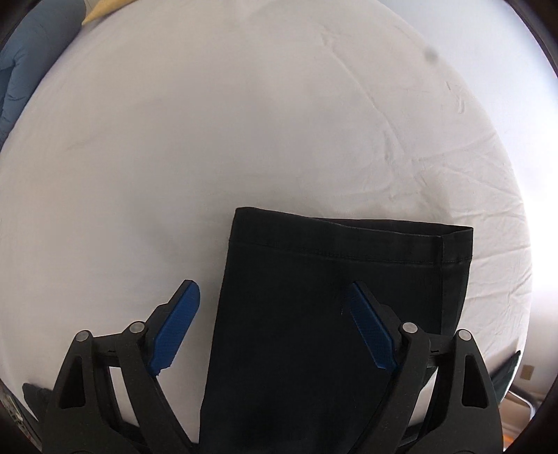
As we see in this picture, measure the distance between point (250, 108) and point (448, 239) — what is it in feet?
0.675

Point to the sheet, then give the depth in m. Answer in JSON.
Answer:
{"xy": [243, 122], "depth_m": 0.171}

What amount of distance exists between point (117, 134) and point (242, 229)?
0.192 m

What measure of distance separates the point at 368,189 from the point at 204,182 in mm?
129

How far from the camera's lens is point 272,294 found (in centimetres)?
13.2

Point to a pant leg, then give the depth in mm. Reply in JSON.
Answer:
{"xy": [348, 240], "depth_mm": 137}

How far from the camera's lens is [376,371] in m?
0.119

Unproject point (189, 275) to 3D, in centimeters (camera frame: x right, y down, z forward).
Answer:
(-6.4, 3.5, 14.6)

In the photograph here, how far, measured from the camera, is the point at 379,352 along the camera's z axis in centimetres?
7.2

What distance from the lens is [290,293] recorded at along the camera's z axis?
13.2 cm

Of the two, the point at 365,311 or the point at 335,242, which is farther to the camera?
the point at 335,242

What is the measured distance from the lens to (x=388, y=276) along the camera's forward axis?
134 millimetres

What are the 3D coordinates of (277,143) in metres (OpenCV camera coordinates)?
(0.000, -0.069, 0.166)

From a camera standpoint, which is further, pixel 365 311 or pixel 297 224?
pixel 297 224

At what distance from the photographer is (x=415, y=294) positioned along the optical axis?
131 mm

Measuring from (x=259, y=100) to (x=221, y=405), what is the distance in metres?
0.261

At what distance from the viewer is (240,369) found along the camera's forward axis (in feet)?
0.409

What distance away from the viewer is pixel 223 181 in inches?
6.34
